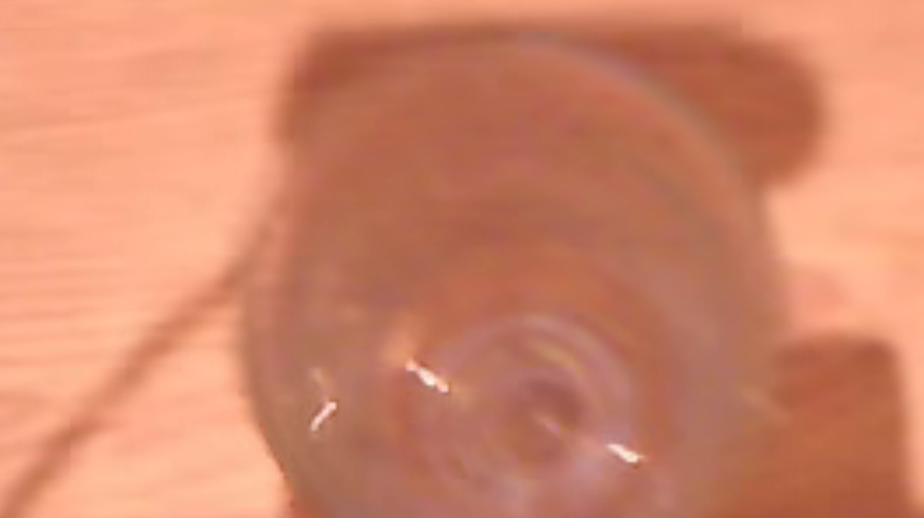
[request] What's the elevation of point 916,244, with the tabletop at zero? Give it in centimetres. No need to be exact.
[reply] 0
